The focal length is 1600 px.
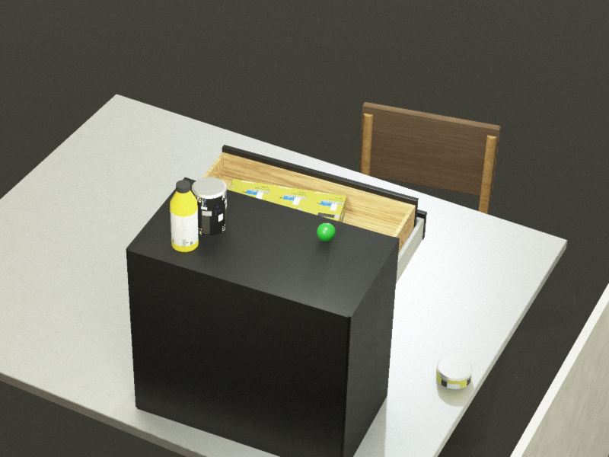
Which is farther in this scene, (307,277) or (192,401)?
(192,401)

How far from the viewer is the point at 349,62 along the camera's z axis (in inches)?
259.02

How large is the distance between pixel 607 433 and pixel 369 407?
1.08 m

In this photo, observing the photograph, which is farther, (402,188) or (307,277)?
(402,188)

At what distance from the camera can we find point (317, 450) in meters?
3.51

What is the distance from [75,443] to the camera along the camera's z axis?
4881mm

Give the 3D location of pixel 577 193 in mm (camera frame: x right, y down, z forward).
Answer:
(1010, -128, 5918)

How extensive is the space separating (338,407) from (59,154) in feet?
4.63

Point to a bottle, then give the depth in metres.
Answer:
(183, 218), 3.332 metres

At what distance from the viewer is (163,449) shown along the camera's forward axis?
487.0 centimetres

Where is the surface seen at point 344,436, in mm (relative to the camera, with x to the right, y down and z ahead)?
(86, 450, 3458)

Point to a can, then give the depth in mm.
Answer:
[211,206], 3374 mm

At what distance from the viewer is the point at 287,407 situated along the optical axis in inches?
136.67

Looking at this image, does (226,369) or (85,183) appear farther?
(85,183)

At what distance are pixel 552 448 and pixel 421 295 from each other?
54.9 cm

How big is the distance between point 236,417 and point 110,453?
1390 millimetres

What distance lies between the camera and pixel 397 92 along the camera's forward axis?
6.41 m

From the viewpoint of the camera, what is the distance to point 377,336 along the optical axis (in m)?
3.49

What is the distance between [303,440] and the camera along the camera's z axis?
351.4cm
